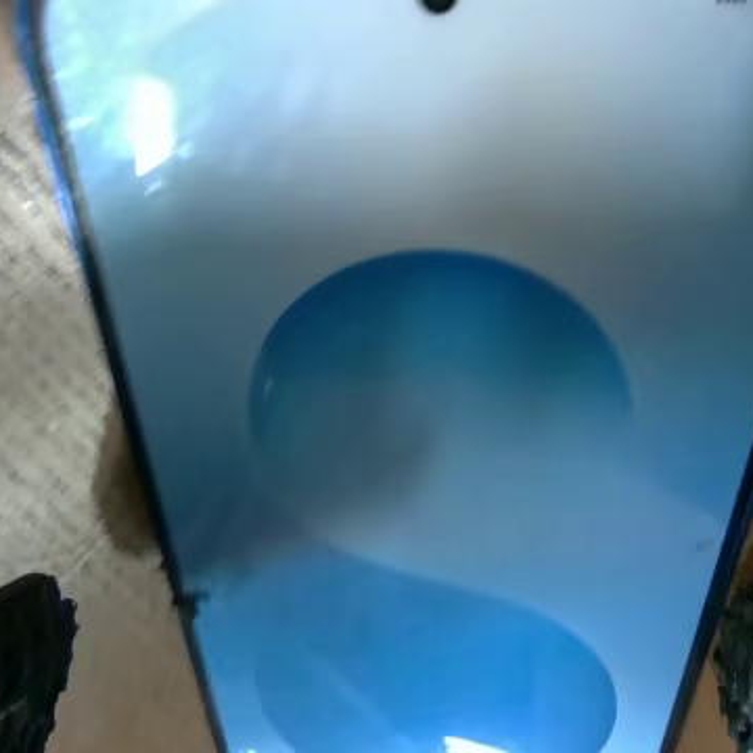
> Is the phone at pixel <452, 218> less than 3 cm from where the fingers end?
no
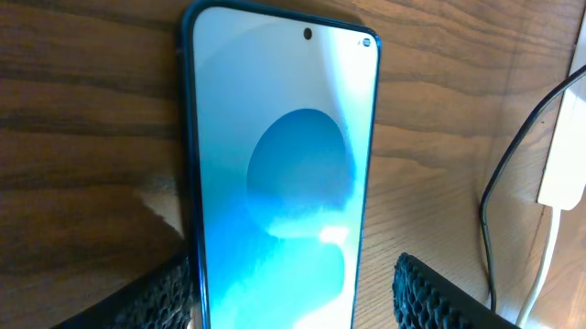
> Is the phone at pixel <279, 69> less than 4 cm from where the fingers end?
no
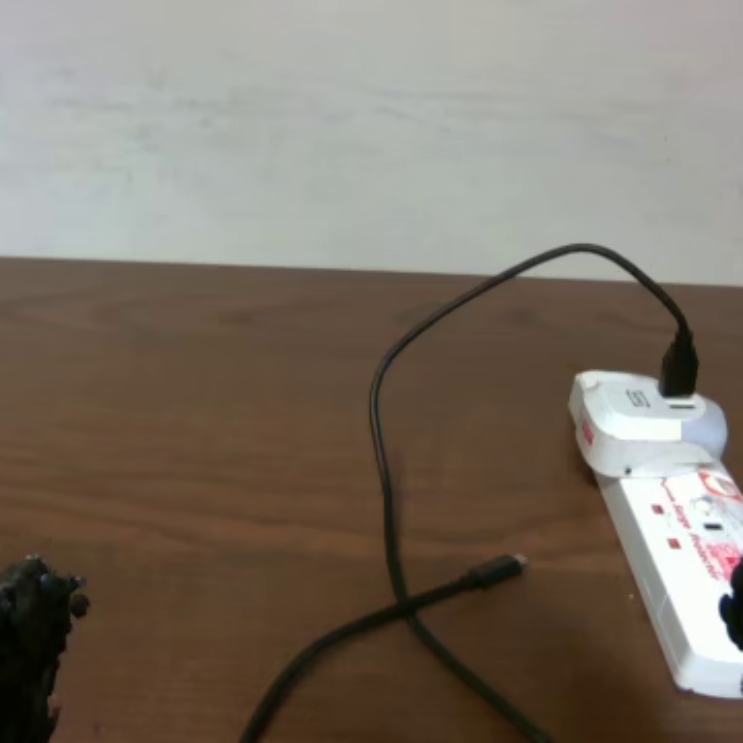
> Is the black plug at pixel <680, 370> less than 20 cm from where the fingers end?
no
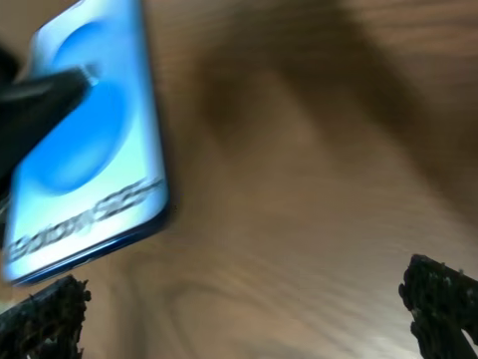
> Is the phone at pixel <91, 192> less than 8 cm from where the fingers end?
yes
